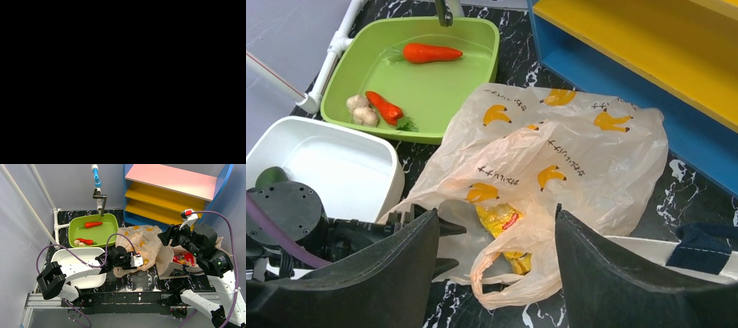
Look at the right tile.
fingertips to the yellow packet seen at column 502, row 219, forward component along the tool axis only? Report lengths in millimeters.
About 189 mm along the axis.
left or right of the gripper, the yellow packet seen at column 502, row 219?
My answer: right.
